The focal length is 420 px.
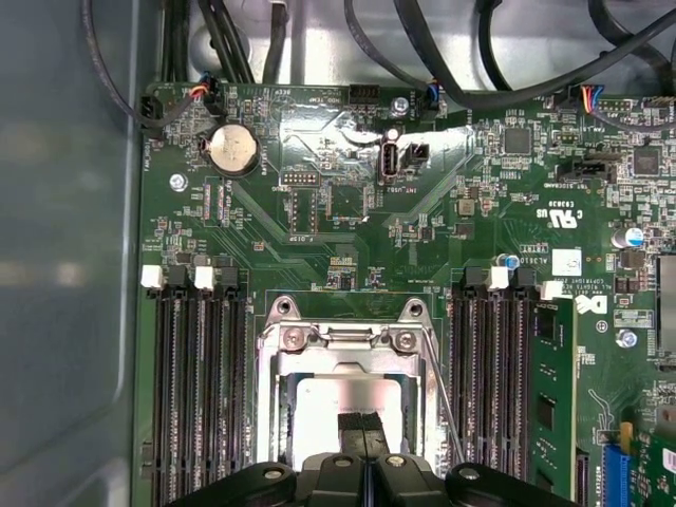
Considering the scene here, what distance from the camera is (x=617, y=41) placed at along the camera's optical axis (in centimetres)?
17.4

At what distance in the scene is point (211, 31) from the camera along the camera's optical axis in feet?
0.626

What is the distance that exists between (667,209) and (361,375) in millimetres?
153

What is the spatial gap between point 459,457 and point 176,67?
214mm

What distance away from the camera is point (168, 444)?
173 millimetres

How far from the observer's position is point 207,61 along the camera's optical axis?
7.72 inches

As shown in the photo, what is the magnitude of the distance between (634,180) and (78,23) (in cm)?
22.6

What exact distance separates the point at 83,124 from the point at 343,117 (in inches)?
3.90

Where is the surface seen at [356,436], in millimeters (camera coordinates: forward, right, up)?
(132, 7, -57)

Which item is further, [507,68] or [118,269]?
[507,68]

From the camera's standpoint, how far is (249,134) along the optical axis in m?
0.174

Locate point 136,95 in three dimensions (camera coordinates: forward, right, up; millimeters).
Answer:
(174, -84, 68)

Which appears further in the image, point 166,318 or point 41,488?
point 166,318

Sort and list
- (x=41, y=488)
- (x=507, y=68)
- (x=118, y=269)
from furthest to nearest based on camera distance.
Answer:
(x=507, y=68), (x=118, y=269), (x=41, y=488)

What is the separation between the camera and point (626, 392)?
18.0 centimetres

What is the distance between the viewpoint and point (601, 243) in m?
0.182

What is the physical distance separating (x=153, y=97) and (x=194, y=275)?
0.075 m

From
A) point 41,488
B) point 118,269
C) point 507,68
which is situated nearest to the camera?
point 41,488

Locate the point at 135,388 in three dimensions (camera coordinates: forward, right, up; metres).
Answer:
(0.174, -0.084, -0.055)

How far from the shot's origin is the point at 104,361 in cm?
15.7

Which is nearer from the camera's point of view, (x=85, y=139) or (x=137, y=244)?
(x=85, y=139)

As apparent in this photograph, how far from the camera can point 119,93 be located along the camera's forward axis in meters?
0.164

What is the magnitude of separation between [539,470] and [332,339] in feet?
0.320
